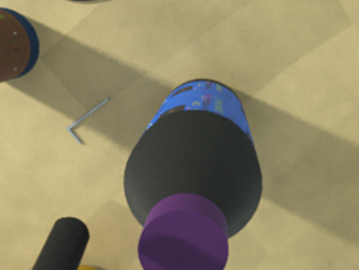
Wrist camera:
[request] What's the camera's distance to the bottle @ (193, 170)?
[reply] around 15.6 cm
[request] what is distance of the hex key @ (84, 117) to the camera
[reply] around 31.1 cm
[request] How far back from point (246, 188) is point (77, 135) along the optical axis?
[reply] around 15.0 cm
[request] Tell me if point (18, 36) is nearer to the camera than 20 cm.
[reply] no
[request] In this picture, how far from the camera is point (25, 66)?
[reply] around 29.1 cm
